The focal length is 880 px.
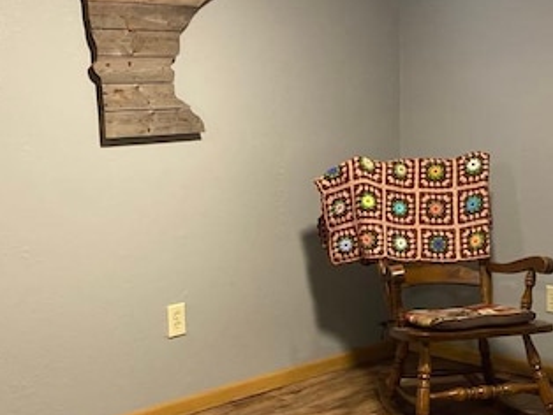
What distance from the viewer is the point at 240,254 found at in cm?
333

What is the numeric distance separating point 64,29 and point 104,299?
90 cm

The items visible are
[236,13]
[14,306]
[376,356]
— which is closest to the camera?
[14,306]

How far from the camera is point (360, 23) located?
3.70 meters

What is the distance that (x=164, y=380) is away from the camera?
10.2 feet

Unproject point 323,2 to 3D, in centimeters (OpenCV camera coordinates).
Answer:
(19, -83, 354)

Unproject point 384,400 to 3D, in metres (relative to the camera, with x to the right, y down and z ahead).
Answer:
(0.40, 0.72, 3.25)

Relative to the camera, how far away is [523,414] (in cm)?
303

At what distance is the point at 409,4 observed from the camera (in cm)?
383

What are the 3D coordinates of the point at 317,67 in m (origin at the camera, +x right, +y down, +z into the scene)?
(0.17, -0.57, 3.55)

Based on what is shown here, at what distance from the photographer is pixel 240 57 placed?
326 cm

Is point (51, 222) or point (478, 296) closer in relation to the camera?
point (51, 222)

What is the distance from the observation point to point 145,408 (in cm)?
307

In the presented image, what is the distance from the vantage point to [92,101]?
9.40 ft

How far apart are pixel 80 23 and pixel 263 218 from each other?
1.04 metres

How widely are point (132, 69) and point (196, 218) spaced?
597 mm

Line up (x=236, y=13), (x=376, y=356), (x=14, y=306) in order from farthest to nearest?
(x=376, y=356) → (x=236, y=13) → (x=14, y=306)

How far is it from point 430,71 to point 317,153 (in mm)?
648

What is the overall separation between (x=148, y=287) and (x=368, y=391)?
0.98 m

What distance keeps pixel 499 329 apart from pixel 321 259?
996 millimetres

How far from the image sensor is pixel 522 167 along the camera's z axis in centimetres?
351

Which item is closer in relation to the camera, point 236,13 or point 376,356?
point 236,13

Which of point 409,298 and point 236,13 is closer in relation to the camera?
point 236,13
